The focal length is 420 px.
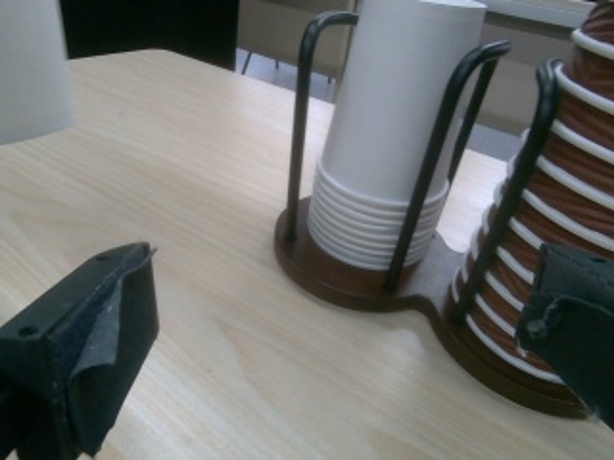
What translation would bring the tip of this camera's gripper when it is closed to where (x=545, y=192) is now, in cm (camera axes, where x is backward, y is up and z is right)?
(-4.7, 2.1, 8.4)

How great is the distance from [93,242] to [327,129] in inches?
10.52

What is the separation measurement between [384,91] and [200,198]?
0.521 ft

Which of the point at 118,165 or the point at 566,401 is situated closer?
the point at 566,401

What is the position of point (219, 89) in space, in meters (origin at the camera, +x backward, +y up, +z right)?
(-0.497, 0.169, -0.104)

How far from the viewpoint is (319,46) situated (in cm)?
165.2

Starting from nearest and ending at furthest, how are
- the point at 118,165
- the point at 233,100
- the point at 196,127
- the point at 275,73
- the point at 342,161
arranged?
1. the point at 342,161
2. the point at 118,165
3. the point at 196,127
4. the point at 233,100
5. the point at 275,73

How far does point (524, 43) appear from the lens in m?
1.32

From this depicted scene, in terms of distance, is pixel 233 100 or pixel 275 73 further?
pixel 275 73

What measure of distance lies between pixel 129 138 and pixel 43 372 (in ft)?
1.10

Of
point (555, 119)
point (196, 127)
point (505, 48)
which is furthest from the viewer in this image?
point (196, 127)

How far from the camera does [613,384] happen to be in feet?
0.23

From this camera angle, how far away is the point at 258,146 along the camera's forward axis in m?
0.38

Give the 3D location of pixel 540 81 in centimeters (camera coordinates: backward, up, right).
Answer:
(-15.6, 5.6, 8.7)

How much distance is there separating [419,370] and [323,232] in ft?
0.29

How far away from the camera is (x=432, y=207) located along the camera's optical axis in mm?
221

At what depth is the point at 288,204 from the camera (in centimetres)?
23.3

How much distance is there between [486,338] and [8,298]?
23.0cm

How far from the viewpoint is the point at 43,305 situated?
0.07 meters

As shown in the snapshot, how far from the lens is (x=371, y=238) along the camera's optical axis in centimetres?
22.1

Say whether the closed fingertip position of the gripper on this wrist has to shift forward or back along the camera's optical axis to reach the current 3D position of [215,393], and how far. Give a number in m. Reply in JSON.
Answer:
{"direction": "forward", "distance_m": 0.061}

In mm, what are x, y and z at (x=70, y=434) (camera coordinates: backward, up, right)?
(-62, -31, -36)

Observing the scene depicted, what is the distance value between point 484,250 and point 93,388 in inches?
6.39

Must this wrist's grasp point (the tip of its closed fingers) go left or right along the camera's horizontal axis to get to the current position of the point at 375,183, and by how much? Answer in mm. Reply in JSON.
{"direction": "right", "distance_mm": 26}

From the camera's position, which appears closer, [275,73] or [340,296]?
[340,296]

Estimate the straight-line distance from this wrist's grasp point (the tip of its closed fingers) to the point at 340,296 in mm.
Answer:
111

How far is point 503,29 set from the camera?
1329mm
